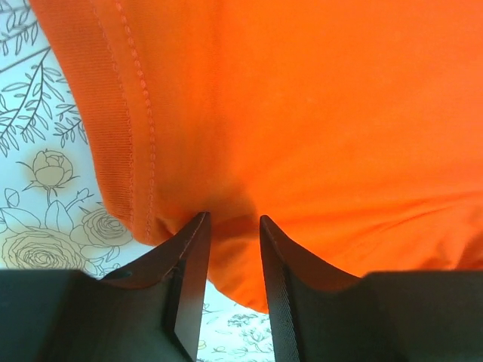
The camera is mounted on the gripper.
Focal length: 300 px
**Question:** lateral offset of the cloth at x=326, y=116 from the gripper fingers? Round it.
**Answer:** 0.04 m right

